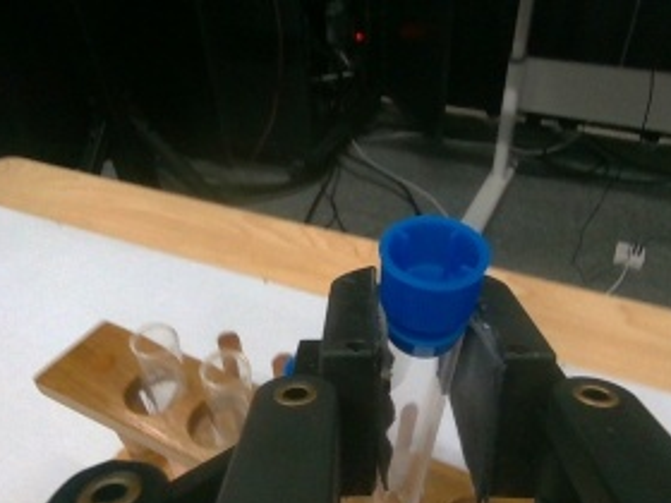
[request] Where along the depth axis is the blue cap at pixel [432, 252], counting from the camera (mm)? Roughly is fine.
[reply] Around 88 mm
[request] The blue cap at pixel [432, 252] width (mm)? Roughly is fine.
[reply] Around 15 mm
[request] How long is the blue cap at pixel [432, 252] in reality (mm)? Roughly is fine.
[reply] Around 22 mm
